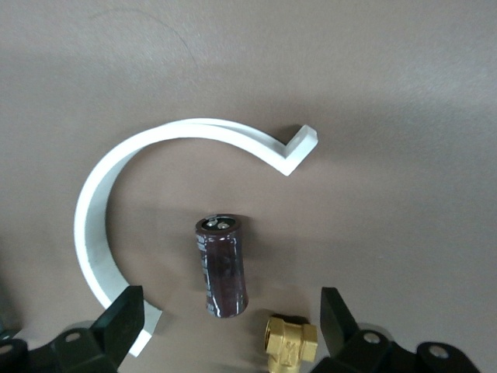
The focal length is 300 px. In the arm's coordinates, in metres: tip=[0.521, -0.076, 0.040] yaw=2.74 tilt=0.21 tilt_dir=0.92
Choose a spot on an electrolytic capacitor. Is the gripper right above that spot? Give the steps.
Electrolytic capacitor: at (223, 267)
Where the gripper would land: (236, 277)
Error right in the image ≈ -0.008 m
Error up in the image ≈ 0.009 m
Image right, in the arm's axes = (cos(yaw), sin(yaw)) = (cos(2.74), sin(2.74)) = (-0.920, 0.391)
Image up, in the arm's axes = (-sin(yaw), cos(yaw)) = (-0.391, -0.920)
Move = error right × image right + error up × image up = -0.008 × (-0.920, 0.391) + 0.009 × (-0.391, -0.920) = (0.004, -0.011) m
Target = tip + move = (0.521, -0.076) + (0.004, -0.011) = (0.525, -0.087) m
Distance to move = √(0.004² + (-0.011)²) = 0.012 m
Lined up (within 0.02 m)? 0.012 < 0.02, so yes
